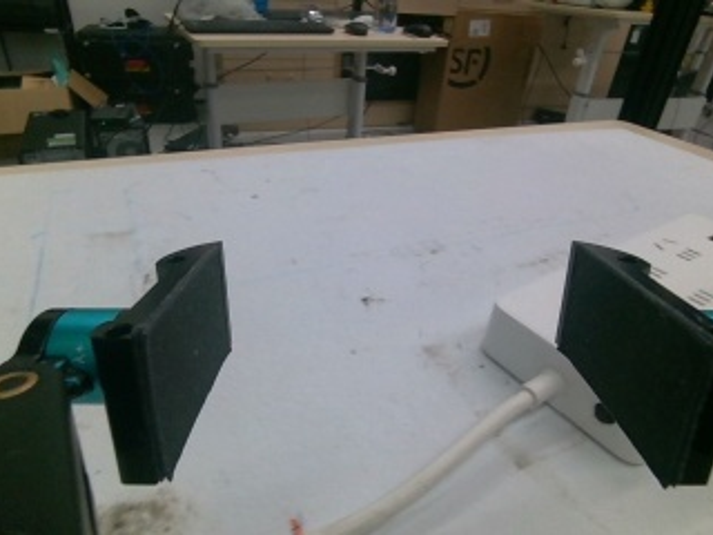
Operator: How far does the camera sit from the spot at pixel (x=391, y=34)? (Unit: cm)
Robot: 155.2cm.
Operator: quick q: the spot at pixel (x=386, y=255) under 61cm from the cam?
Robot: Yes.
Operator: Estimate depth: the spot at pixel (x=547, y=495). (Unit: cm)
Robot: 18.1cm.
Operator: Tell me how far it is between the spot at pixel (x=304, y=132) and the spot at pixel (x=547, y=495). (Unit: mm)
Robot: 2334mm.
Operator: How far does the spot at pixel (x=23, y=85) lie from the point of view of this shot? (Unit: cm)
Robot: 202.5cm.
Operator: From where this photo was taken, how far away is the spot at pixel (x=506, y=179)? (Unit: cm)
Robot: 44.9cm.
